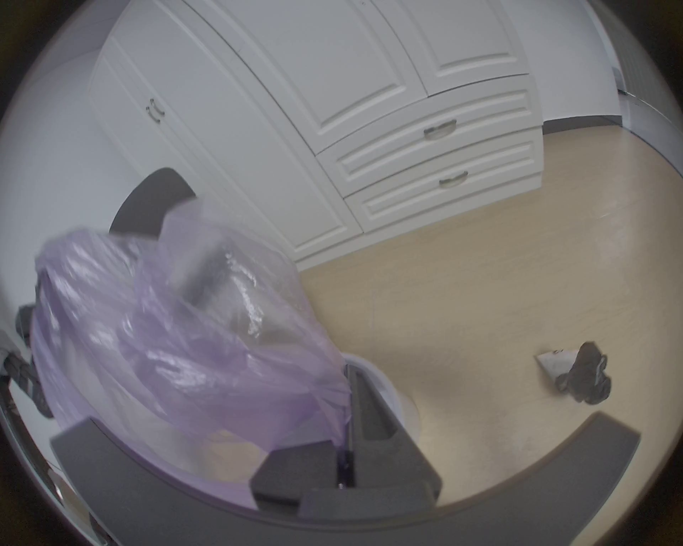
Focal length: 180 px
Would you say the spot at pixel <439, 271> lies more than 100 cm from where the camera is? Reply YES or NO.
NO.

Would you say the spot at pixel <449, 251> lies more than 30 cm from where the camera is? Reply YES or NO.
YES.

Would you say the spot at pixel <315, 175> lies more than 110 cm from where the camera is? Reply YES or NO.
NO.

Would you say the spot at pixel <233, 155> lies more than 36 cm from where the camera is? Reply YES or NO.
YES.

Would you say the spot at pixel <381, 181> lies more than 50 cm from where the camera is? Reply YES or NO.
YES.

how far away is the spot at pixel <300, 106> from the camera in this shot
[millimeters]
430

